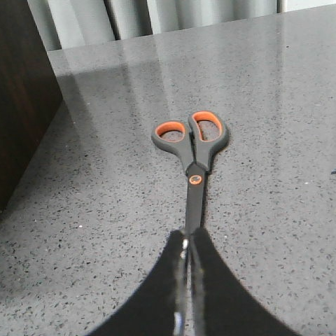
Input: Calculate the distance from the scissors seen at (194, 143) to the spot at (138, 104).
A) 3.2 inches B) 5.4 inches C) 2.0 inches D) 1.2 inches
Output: B)
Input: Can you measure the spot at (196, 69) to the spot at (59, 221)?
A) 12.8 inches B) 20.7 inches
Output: A)
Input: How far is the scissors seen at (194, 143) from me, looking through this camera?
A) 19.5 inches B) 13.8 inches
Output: B)
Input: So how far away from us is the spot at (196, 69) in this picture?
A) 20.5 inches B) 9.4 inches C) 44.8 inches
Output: A)
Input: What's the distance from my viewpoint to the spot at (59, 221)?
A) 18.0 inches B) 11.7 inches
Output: B)
